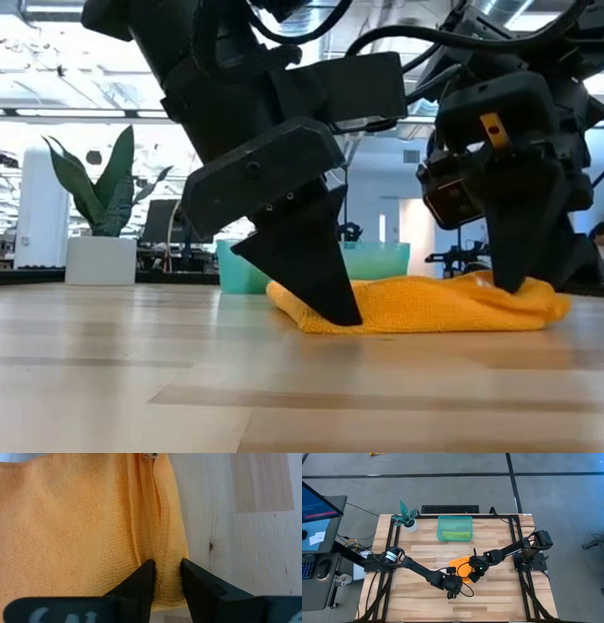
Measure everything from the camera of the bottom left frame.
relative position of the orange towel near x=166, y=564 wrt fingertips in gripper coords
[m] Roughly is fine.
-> 0.00 metres left, 0.01 metres up, 0.01 metres back
